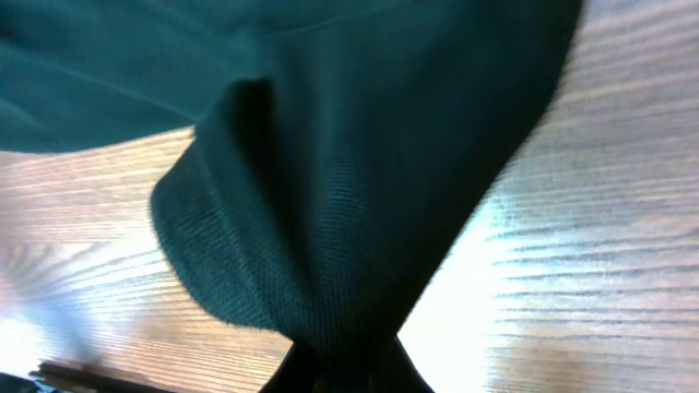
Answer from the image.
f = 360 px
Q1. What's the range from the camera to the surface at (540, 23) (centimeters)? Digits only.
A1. 12.8

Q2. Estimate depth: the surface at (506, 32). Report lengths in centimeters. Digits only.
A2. 12.9

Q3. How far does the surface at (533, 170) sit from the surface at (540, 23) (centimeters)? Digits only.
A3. 6.0

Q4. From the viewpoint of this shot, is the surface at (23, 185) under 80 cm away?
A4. yes

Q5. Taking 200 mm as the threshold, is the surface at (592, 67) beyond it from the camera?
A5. no

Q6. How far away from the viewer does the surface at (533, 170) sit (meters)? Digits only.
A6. 0.155

